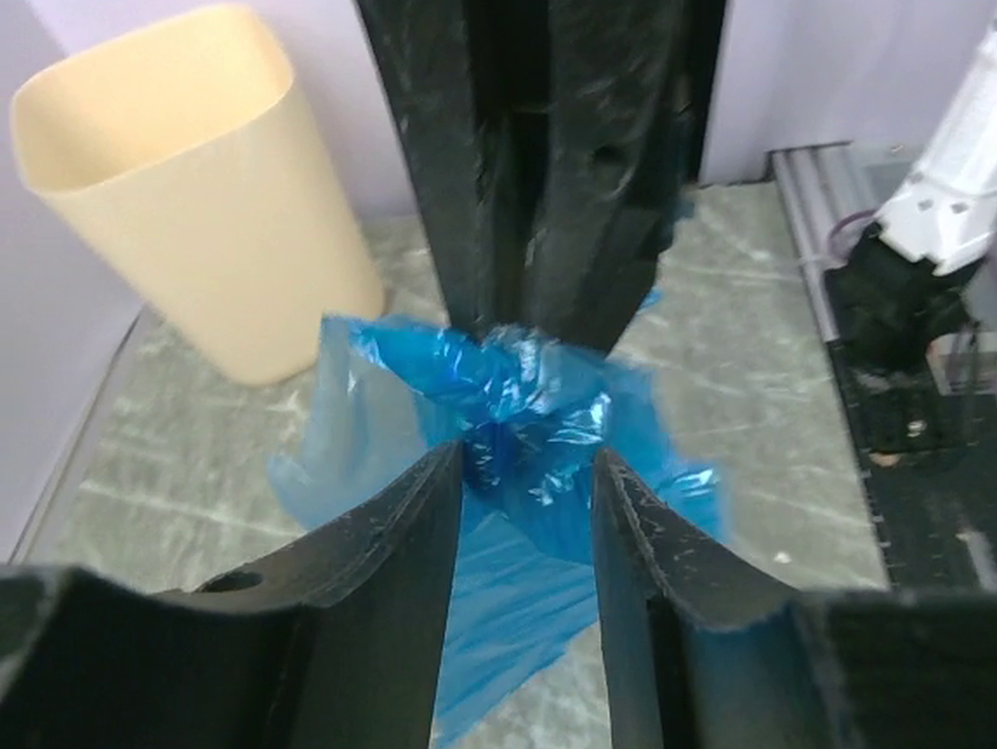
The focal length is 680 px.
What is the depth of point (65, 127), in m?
0.57
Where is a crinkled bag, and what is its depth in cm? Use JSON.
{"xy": [530, 402], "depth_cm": 14.2}
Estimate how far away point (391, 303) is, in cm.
72.3
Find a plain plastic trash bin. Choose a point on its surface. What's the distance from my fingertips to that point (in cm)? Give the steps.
Where the fingertips would meet: pixel (526, 462), depth ~ 14.9 cm
Plain plastic trash bin: pixel (240, 259), depth ~ 54.8 cm
Forward = object depth - fingertip depth = 54.8 - 14.9 = 39.9 cm
Right of the fingertips ~ -24.8 cm
Down from the fingertips ~ -11.6 cm
Distance = sqrt(forward**2 + right**2 + down**2) = sqrt(39.9**2 + (-24.8)**2 + (-11.6)**2) = 48.4 cm
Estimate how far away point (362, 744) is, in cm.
7.6
